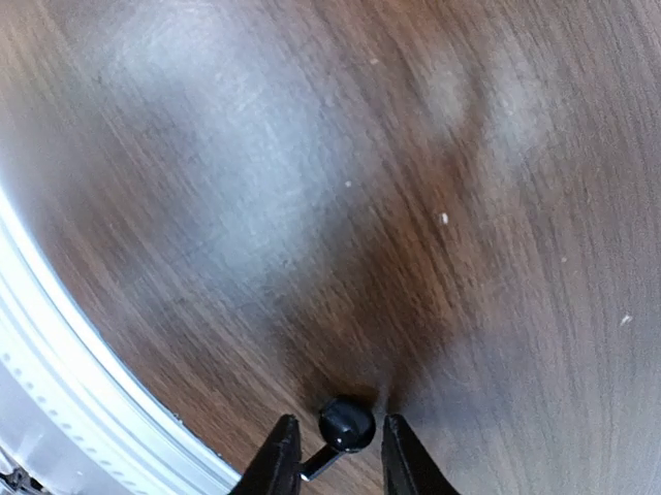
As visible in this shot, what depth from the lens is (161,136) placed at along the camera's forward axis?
71 mm

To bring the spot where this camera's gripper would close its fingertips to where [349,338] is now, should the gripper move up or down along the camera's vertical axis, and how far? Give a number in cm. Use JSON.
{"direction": "up", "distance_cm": 3.1}

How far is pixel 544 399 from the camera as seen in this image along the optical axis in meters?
0.084

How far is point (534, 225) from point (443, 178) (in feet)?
0.074

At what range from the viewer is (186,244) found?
0.266ft

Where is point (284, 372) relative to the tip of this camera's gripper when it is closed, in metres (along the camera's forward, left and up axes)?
(0.002, 0.016, 0.019)

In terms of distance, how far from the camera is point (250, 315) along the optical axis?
87mm

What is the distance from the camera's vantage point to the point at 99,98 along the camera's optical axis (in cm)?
6.9

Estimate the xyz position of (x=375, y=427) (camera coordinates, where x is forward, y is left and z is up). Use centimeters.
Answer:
(9.3, -1.2, -5.3)

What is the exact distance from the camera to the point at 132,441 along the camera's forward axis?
14.0cm

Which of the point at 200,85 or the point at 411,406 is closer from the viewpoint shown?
the point at 200,85

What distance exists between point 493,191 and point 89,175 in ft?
0.327

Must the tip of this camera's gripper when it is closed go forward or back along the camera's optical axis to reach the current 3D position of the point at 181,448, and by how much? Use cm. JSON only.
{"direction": "forward", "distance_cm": 3.9}

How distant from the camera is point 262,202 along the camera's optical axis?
0.073m

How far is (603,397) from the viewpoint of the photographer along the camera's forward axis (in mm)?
82

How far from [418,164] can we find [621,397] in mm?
103

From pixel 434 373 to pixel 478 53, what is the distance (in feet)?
0.249

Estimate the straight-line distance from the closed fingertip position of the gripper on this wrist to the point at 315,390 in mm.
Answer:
15

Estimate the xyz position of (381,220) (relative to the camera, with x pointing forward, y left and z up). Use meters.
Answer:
(0.071, -0.009, 0.005)

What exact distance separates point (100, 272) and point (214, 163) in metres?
0.057

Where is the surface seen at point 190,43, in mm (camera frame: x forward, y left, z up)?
(61, 30, 42)

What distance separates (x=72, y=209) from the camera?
84 mm

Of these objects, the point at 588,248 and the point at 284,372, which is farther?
the point at 284,372

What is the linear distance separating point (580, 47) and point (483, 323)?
65 millimetres
